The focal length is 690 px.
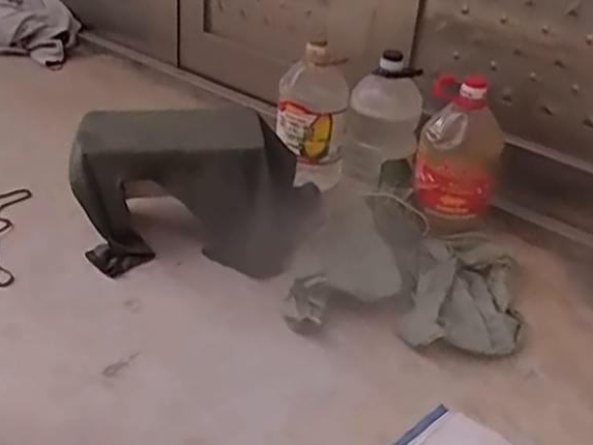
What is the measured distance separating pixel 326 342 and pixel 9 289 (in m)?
0.588

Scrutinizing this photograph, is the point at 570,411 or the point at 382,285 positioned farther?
the point at 382,285

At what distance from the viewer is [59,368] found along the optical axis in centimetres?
109.9

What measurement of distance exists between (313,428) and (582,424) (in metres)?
0.400

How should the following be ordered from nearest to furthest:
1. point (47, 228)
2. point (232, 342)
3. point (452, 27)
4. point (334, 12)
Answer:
point (232, 342), point (47, 228), point (452, 27), point (334, 12)

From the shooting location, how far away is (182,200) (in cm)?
132.1

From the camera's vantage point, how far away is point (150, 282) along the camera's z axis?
1289 millimetres

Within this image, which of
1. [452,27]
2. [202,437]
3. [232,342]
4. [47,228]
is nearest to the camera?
[202,437]

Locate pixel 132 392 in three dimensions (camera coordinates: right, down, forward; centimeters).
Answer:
(-25.1, 26.1, 105.4)

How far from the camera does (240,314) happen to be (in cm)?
118.4

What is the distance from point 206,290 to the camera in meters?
1.250

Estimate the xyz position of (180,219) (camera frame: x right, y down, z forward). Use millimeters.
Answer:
(-233, -5, 1385)

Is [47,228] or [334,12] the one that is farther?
[334,12]

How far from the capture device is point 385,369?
109.5 cm

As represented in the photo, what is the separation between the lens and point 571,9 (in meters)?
1.364

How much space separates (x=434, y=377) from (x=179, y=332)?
0.421 metres

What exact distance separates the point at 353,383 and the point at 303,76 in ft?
2.299

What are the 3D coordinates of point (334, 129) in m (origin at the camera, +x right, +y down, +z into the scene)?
(0.083, -0.201, 1.504)

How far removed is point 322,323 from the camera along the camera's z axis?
1.159 meters

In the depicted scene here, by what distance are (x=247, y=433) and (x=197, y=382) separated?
4.86 inches

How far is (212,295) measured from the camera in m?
1.235

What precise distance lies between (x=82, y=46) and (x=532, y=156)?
55.94 inches

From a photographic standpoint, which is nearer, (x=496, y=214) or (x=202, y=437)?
(x=202, y=437)
